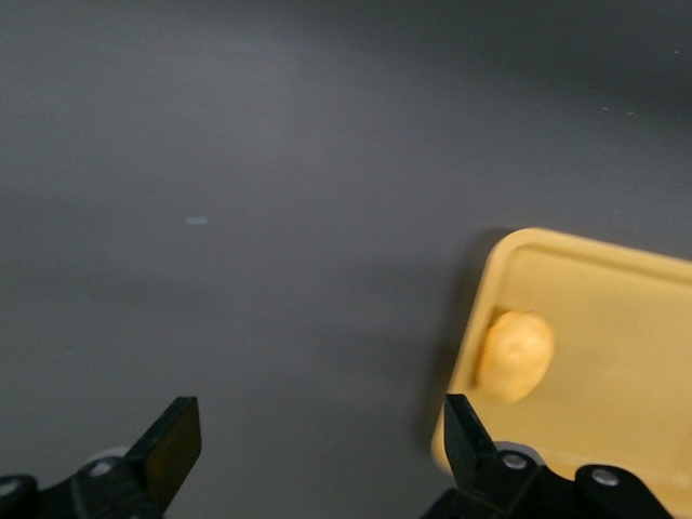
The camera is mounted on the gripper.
Give the depth of the spot at pixel x=241, y=87 relative to the camera. In cm, please. Just the number.
38.9

I need to know which is nearer the camera, the spot at pixel x=384, y=390 or the spot at pixel x=448, y=127.
spot at pixel x=448, y=127

What's the depth of the spot at pixel x=228, y=100 in this frame? In cm, please. Just the number.
39.2

Estimate how far from the lens the spot at pixel x=417, y=110 is. In cm, please. Just the number.
38.7

Please compute the straight-line distance between the spot at pixel x=384, y=390 and the spot at pixel x=448, y=127. In cm, please. Just the number.
27.6

How far back from the lens is the spot at pixel x=524, y=295? In cm, please. Just the number.
41.6

Depth reading at the spot at pixel x=616, y=122? In cm, please. Just the number.
38.2

Please compute the straight-line distance between the spot at pixel x=228, y=100 and the spot at pixel x=524, y=295. In cm, please. Just the number.
34.3

